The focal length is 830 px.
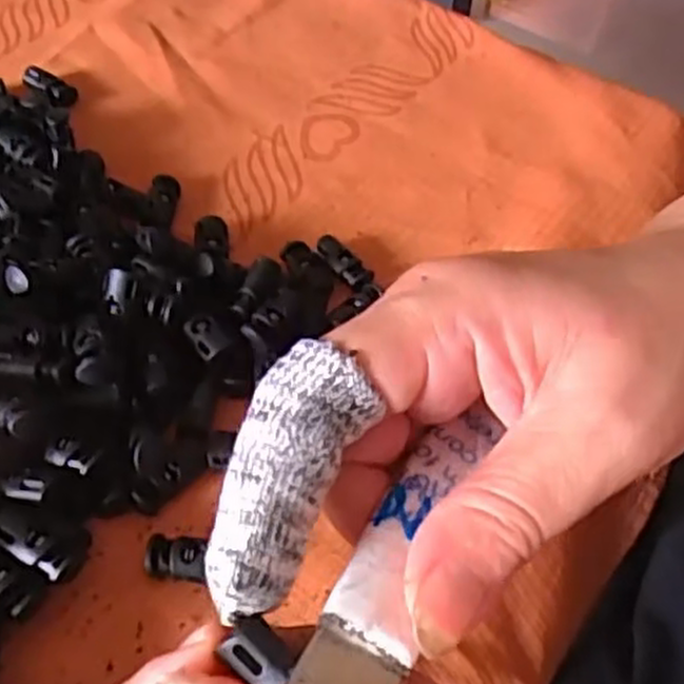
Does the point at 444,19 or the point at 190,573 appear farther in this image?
the point at 444,19

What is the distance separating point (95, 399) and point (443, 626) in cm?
15.3

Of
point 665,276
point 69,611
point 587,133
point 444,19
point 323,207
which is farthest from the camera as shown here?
point 444,19

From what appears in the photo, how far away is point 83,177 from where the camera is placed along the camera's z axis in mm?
337

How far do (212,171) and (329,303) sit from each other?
99 millimetres

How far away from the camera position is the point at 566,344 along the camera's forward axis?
17.4 cm

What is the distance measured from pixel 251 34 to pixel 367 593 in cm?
35.9

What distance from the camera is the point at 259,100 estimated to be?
408 mm

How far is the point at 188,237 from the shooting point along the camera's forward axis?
0.346 metres

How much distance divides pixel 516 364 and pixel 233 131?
25.7 cm

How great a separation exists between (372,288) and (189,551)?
0.124 metres

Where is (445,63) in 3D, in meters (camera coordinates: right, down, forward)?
(0.057, -0.153, 0.445)

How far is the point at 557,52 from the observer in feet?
5.975

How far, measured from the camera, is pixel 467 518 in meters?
0.167

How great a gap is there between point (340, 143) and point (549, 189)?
10.1cm

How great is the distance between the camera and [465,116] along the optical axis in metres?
0.416

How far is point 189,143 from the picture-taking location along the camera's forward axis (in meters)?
0.382

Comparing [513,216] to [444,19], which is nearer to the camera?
[513,216]

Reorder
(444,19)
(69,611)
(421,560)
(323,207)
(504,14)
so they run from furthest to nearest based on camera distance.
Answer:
(504,14) → (444,19) → (323,207) → (69,611) → (421,560)

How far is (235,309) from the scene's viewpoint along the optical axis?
30.4cm

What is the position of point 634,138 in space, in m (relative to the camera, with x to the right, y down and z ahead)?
(0.148, -0.103, 0.410)

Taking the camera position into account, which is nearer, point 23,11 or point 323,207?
point 323,207

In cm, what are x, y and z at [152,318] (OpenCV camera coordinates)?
(-6.8, -0.8, 29.3)
